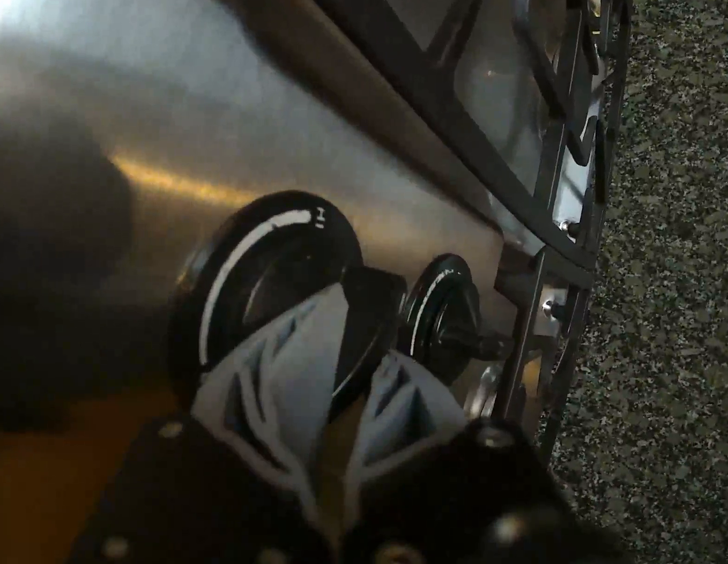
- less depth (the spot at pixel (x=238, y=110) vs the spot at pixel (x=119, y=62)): spot at pixel (x=119, y=62)
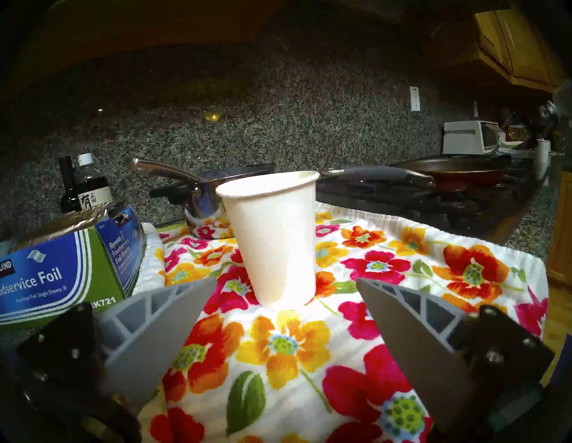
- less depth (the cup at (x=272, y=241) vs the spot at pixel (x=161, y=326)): spot at pixel (x=161, y=326)
